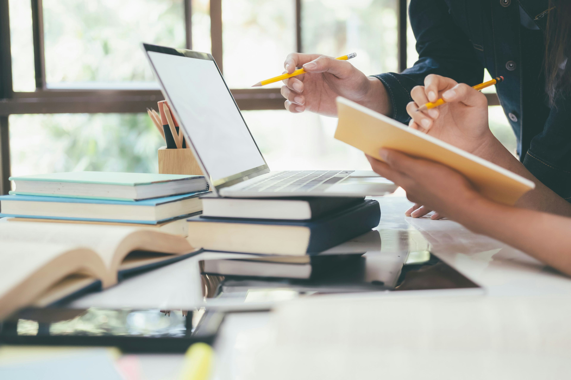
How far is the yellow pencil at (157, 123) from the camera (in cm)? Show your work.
Edge pixels: (146, 108), (165, 138)
Physical size across the view ~ 7.2 cm
Size in pixels = sqrt((165 - 146)**2 + (138 - 108)**2) = 36 px
Focal length ~ 400 px
Distance = focal length * physical size / size in pixels = 400 * 7.2 / 36 = 80.0 cm
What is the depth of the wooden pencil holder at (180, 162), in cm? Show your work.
Edge pixels: (158, 168), (201, 170)
Physical size across the view ~ 7.8 cm
Size in pixels = sqrt((201 - 158)**2 + (170 - 168)**2) = 43 px
Distance = focal length * physical size / size in pixels = 400 * 7.8 / 43 = 72.6 cm
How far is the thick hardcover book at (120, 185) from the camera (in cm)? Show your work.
Edge pixels: (14, 182), (206, 187)
Physical size across the view ~ 25.4 cm
Size in pixels = sqrt((206 - 14)**2 + (187 - 182)**2) = 192 px
Distance = focal length * physical size / size in pixels = 400 * 25.4 / 192 = 52.9 cm
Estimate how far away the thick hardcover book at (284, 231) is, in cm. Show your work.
Edge pixels: (188, 240), (379, 222)
Physical size across the view ~ 22.6 cm
Size in pixels = sqrt((379 - 188)**2 + (240 - 222)**2) = 192 px
Distance = focal length * physical size / size in pixels = 400 * 22.6 / 192 = 47.1 cm
